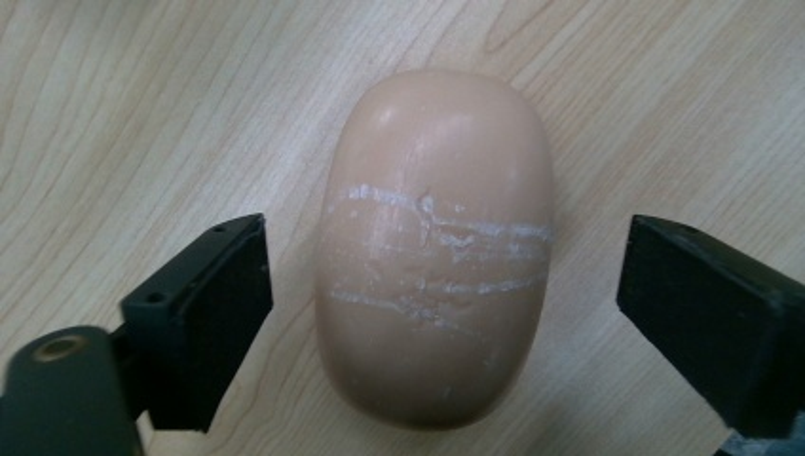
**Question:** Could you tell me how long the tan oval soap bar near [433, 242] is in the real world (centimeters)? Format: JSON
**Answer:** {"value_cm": 8.9}

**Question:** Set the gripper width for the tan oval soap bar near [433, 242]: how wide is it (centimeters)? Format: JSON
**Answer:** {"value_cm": 5.5}

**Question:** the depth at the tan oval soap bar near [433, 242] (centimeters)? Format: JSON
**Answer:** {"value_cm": 9.4}

